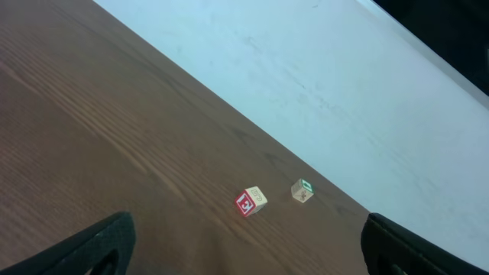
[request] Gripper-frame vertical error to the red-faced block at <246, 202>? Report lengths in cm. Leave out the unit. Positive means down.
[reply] 16.9
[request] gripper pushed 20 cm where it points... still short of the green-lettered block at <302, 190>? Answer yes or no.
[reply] yes
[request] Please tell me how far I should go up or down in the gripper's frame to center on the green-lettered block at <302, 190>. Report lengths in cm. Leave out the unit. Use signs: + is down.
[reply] 22.5
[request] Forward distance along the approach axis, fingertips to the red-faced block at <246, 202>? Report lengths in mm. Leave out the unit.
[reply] 209
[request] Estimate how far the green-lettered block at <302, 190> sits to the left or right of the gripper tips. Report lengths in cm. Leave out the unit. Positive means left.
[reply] -10.7
